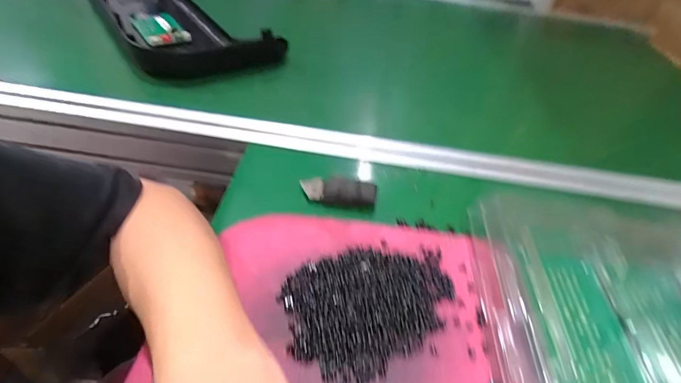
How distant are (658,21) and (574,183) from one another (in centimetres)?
144.4

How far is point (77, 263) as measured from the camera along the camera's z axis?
9.79 inches

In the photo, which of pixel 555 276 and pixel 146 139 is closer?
pixel 555 276

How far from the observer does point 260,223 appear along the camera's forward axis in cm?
32.3

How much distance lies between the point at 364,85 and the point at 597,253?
1107 millimetres

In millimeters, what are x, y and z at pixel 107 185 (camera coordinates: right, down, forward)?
(-171, -5, 267)

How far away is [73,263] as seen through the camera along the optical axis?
0.25m

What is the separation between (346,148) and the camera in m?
0.42

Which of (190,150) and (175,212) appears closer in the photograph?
(175,212)

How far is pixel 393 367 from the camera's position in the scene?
0.24 meters

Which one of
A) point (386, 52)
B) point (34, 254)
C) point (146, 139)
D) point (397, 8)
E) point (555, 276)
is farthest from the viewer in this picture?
point (386, 52)

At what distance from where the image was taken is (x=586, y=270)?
28.9 cm

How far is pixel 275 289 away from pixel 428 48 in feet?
3.33

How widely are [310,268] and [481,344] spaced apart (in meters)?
0.14

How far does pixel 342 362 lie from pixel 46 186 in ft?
0.73

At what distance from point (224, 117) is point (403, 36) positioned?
2.566 feet

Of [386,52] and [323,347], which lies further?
[386,52]

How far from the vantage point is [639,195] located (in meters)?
0.41

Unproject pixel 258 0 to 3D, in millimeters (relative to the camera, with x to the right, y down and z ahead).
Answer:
(-191, -444, 845)

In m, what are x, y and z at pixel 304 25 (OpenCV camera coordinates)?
(-0.096, -0.442, 0.968)

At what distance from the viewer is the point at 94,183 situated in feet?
0.85

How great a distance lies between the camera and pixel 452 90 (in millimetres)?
1264

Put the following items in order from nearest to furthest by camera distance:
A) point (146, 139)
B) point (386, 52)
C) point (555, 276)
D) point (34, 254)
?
point (34, 254), point (555, 276), point (146, 139), point (386, 52)
